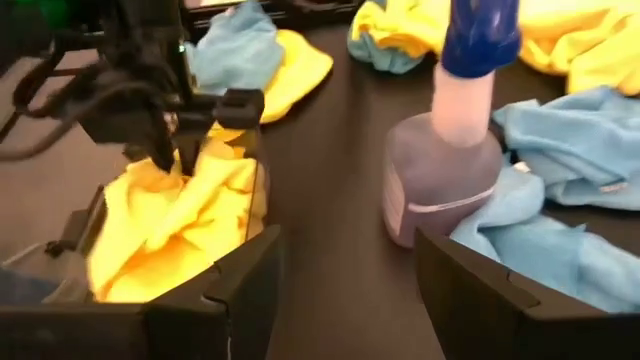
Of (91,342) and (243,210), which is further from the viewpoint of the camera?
(243,210)

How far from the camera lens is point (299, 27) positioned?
2.009 feet

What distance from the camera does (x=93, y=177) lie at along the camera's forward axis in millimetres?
473

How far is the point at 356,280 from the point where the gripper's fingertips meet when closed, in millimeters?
258

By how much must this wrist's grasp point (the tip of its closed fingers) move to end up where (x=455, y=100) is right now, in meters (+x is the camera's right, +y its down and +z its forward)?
(0.076, -0.072, 0.100)

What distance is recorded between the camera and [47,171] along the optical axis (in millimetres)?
492

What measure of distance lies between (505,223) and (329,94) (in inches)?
12.40

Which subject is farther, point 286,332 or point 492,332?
point 286,332

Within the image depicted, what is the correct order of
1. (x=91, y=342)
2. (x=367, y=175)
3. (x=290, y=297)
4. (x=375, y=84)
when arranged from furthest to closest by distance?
(x=375, y=84) > (x=367, y=175) > (x=290, y=297) > (x=91, y=342)

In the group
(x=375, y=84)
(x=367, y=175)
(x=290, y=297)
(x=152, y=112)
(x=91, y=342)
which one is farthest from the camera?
(x=375, y=84)

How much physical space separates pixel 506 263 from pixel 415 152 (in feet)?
0.494

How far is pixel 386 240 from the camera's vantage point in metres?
0.371

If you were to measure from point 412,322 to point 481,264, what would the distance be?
279 mm

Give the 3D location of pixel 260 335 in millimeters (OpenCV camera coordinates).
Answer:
(-15, 37, 78)

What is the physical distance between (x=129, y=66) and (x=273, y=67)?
0.294 m

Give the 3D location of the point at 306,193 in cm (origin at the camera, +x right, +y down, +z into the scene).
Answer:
(-2.0, 1.4, 41.7)

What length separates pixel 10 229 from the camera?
0.443 meters

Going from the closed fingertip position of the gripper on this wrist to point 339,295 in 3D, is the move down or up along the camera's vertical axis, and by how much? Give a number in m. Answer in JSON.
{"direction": "down", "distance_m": 0.101}

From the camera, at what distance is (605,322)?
43mm

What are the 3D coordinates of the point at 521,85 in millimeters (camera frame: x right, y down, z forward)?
(294, -144, 474)

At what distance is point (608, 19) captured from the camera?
1.365 ft

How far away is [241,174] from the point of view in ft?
1.086

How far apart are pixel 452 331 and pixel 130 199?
30.3cm

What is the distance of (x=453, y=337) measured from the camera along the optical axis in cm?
8.1

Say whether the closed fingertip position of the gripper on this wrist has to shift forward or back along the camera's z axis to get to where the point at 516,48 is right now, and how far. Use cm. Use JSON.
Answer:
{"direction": "forward", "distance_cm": 5.8}

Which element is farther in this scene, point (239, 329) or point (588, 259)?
point (588, 259)

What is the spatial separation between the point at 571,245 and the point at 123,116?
1.266ft
